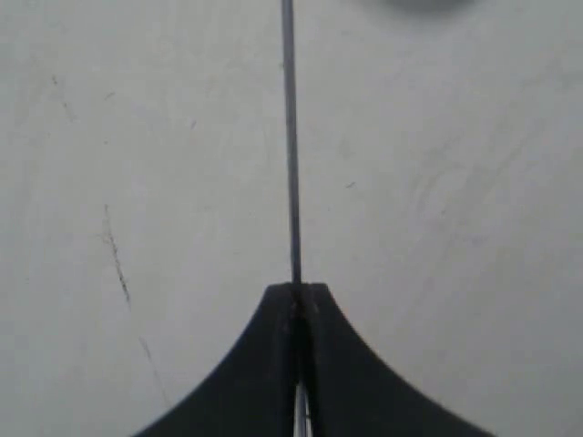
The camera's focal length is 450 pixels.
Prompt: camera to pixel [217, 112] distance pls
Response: ~219 millimetres

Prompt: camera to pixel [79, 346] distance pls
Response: ~294 millimetres

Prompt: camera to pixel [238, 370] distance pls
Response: ~77 millimetres

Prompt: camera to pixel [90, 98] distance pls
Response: ~231 millimetres

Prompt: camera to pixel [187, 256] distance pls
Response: ~252 millimetres

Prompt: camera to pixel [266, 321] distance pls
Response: ~95 millimetres

